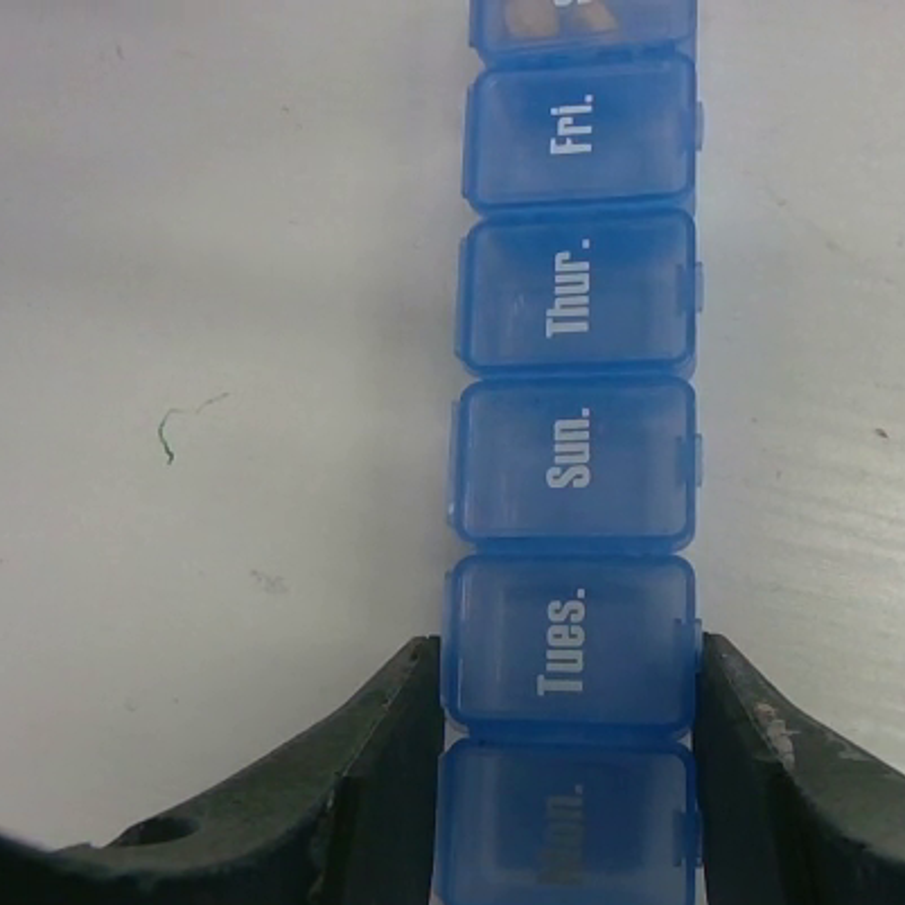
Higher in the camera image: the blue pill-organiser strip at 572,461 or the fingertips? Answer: the blue pill-organiser strip at 572,461
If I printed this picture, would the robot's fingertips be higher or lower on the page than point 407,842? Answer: higher
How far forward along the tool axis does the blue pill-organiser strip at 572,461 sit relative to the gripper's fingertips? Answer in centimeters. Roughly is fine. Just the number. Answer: 2
